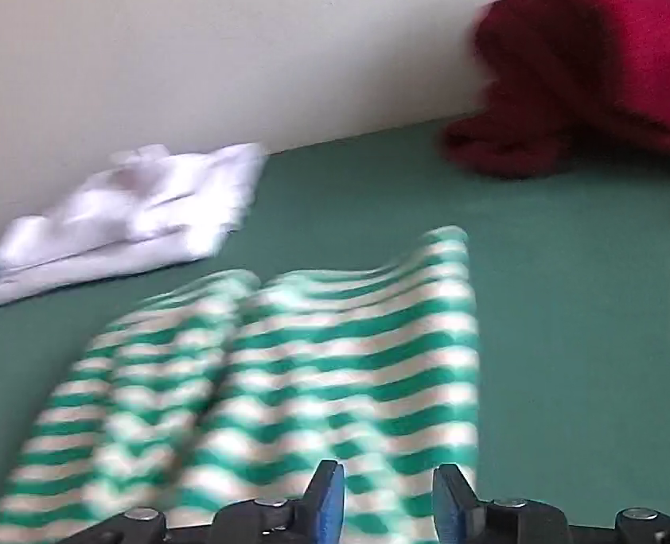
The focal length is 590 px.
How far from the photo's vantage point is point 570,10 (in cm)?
33.9

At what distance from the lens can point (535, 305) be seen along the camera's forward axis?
0.30m

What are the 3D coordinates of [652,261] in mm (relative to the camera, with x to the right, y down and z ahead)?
(175, -9, 298)

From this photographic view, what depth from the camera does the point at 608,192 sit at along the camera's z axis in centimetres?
36.6

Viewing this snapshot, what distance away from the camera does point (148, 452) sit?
0.903ft

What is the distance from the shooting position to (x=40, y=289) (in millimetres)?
525

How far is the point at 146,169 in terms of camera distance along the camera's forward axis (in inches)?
21.69

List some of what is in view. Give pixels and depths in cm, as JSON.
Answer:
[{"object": "crumpled maroon garment", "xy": [649, 68], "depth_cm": 30.2}, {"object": "striped garment", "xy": [307, 370], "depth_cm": 28.9}, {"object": "folded white garment", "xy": [132, 211], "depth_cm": 49.5}]

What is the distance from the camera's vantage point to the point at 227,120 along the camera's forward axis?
1.858 feet

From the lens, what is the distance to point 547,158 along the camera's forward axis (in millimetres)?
375

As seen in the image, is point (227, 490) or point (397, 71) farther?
point (397, 71)

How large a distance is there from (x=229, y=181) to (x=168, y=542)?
1.488 ft

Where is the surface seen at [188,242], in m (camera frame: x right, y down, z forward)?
(-0.114, -0.024, 0.454)

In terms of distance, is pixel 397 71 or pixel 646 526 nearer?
pixel 646 526

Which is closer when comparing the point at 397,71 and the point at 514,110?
the point at 514,110

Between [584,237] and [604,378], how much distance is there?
120mm

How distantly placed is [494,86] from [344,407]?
262mm

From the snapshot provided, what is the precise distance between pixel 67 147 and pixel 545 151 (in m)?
0.52
